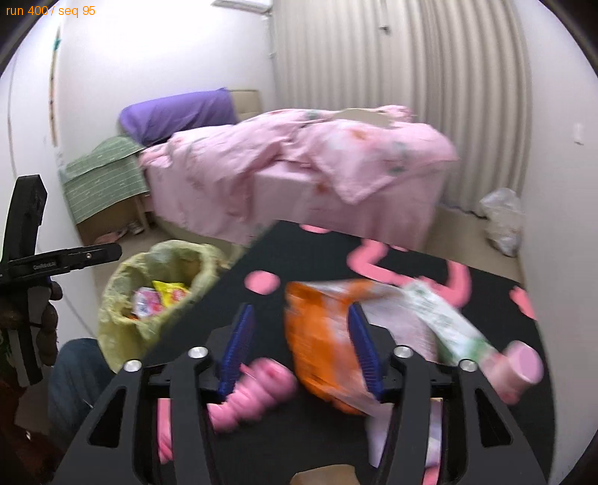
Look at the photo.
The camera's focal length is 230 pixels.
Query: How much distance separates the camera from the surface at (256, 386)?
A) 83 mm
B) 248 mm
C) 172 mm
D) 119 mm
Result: C
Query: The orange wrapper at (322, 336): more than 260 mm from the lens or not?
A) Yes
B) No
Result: B
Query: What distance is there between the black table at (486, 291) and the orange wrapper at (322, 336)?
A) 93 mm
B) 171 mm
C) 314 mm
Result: C
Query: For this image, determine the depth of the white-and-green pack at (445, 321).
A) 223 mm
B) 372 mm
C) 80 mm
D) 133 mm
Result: A
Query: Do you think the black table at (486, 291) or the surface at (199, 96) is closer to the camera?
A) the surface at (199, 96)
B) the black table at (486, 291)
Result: B
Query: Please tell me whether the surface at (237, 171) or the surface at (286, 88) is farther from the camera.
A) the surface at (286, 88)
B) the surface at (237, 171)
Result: A
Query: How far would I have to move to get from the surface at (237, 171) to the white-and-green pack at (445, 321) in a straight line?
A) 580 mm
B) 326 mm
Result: A
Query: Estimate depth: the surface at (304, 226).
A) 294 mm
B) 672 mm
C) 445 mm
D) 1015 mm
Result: C
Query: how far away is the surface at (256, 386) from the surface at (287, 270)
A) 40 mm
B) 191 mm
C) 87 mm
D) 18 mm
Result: B
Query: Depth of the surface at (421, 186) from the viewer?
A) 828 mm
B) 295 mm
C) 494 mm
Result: C
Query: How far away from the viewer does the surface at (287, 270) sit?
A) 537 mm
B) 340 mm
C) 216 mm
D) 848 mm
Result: B
